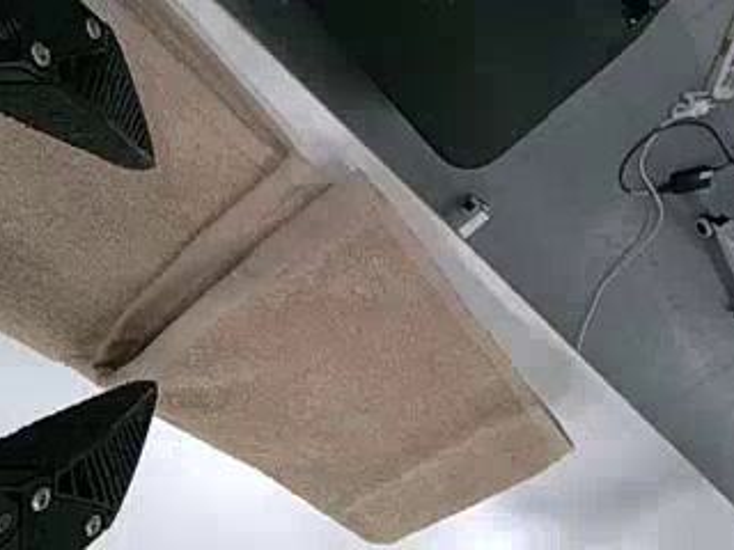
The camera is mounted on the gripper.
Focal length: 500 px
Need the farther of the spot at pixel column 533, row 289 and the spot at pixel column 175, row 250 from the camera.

spot at pixel column 533, row 289

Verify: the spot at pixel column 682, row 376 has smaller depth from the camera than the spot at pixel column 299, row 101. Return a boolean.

False

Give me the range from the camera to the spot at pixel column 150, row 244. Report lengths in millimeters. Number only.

226

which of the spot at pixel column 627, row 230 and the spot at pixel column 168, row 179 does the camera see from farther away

spot at pixel column 627, row 230

